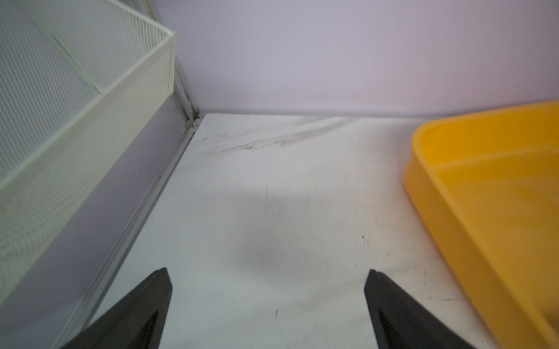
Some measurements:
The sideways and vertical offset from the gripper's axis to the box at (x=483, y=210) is 25.2 cm to the right and 5.9 cm down.
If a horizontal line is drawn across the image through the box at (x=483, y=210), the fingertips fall below it.
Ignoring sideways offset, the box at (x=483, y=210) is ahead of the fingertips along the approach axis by 12.9 cm.
